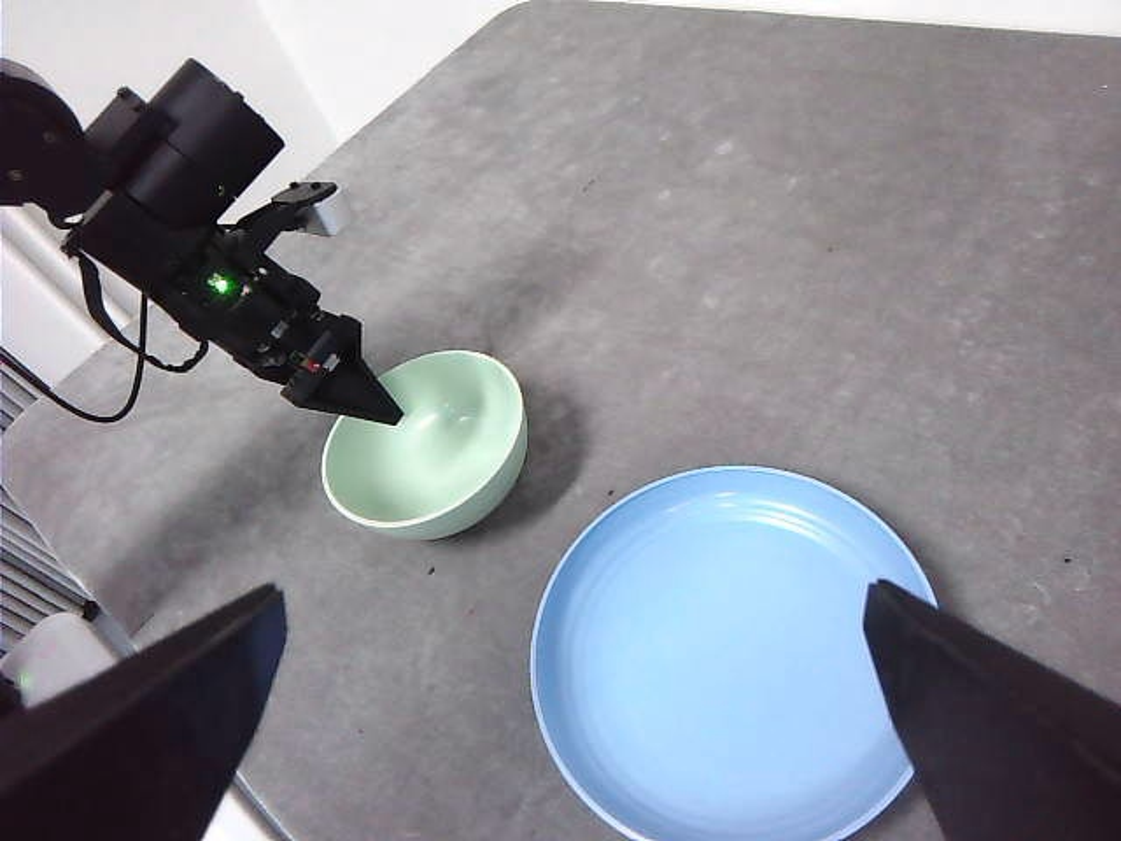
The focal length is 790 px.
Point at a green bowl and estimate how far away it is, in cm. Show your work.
Location: (426, 477)
Edge pixels: (359, 521), (509, 371)
Size in pixels = sqrt((509 - 359)**2 + (521 - 371)**2) = 212 px
Real size ~ 13.4 cm
Depth = focal length * real size / size in pixels = 790 * 13.4 / 212 = 49.9 cm
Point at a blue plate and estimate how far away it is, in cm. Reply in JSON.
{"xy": [710, 701], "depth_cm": 38.9}
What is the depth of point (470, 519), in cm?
46.7
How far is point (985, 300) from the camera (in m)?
0.49
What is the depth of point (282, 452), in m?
0.60
